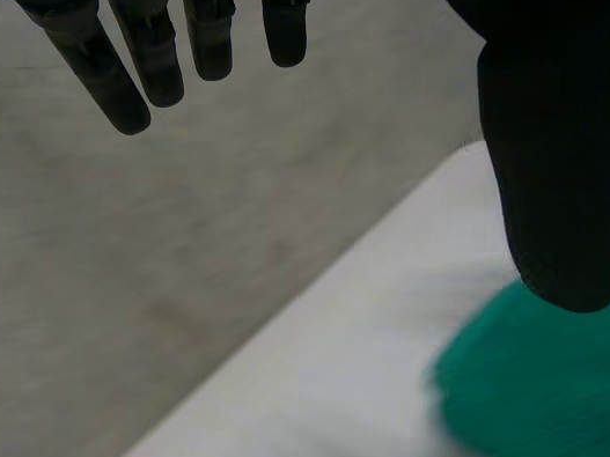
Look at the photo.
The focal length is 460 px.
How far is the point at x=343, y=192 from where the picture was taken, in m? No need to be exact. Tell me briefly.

0.73 meters, roughly.

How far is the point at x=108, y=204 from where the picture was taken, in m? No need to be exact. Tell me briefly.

0.54 meters, roughly.

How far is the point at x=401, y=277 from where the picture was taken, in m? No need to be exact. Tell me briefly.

0.54 meters, roughly.

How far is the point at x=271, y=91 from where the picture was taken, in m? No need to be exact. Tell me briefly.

0.67 meters, roughly.

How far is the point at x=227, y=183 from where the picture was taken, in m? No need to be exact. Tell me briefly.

0.63 meters, roughly.

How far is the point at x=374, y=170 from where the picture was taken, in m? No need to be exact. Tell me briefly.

0.77 meters, roughly.

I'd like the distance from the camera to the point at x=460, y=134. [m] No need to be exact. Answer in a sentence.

It's about 0.90 meters away.

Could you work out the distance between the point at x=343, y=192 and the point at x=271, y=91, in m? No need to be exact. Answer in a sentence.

They're about 0.19 meters apart.

